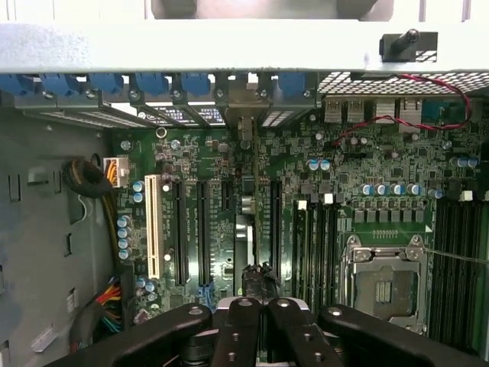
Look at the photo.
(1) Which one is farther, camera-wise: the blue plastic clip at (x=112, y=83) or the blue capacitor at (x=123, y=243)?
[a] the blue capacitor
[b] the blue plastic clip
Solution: [a]
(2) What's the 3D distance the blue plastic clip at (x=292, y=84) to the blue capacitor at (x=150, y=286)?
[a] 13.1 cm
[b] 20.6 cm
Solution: [b]
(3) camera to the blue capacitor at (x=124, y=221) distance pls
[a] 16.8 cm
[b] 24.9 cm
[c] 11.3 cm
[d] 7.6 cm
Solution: [b]
